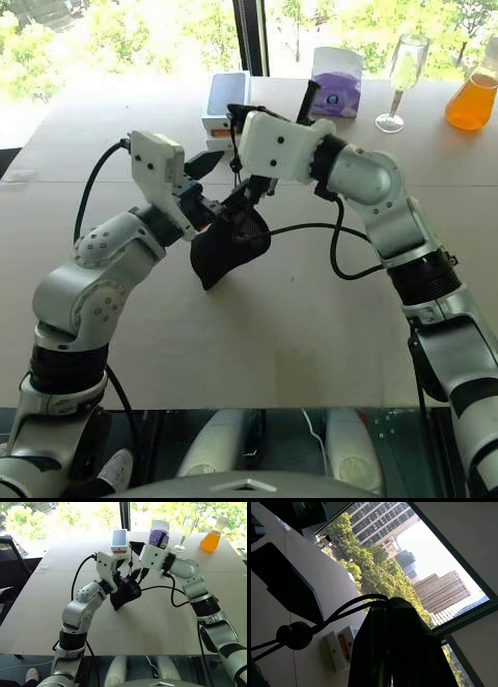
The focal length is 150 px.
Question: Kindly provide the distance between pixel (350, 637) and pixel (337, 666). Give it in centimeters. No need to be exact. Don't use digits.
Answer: seven centimetres

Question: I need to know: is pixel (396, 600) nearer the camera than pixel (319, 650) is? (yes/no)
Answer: yes

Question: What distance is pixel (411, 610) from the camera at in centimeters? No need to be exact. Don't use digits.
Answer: eight centimetres

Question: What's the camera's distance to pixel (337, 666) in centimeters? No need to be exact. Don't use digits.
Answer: thirty-three centimetres

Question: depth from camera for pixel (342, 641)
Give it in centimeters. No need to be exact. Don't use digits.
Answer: thirty-six centimetres

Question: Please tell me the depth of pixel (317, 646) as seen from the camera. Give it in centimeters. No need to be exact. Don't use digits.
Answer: thirty-three centimetres

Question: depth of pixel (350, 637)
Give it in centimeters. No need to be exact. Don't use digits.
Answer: thirty-five centimetres

